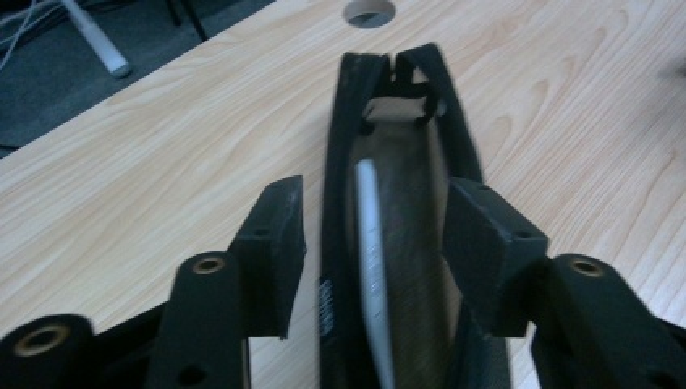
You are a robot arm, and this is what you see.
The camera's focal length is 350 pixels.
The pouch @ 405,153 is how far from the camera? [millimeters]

245 millimeters.

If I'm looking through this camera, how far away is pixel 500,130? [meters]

Estimated at 0.248 meters.

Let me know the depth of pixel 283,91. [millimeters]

The camera is 287 millimeters from pixel 283,91.

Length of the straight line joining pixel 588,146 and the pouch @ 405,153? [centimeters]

Estimated: 12.3 centimeters.

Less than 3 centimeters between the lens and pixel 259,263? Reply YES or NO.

NO.

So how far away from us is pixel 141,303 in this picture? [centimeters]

It's roughly 20.7 centimeters from the lens.

